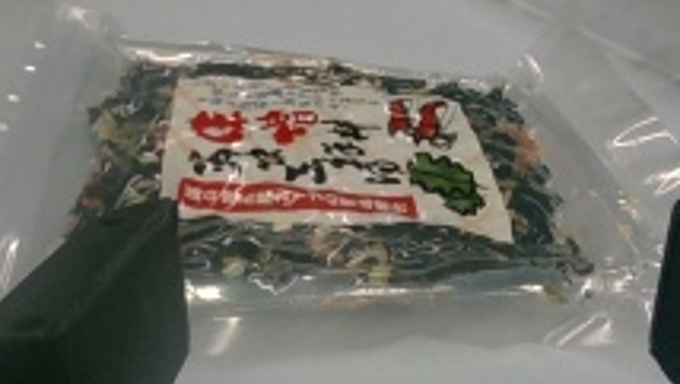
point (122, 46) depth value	315 millimeters
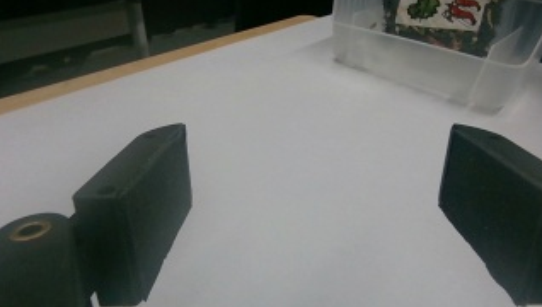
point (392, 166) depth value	294 millimeters
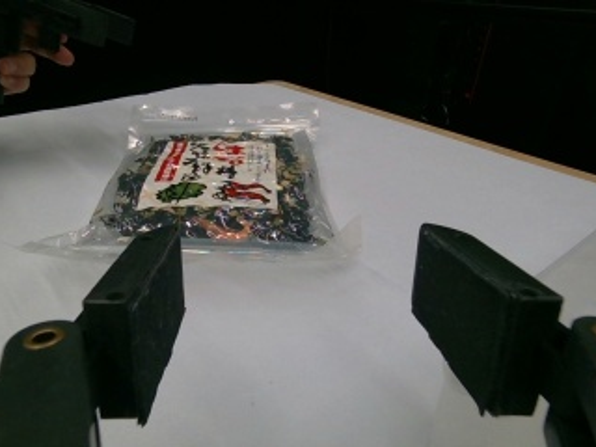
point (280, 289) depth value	235 millimeters
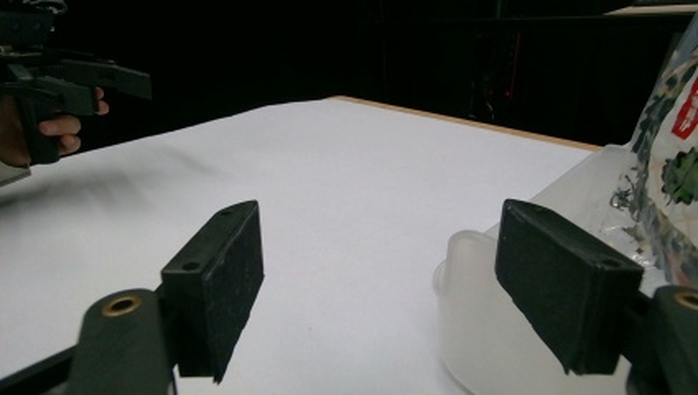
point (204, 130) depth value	557 millimeters
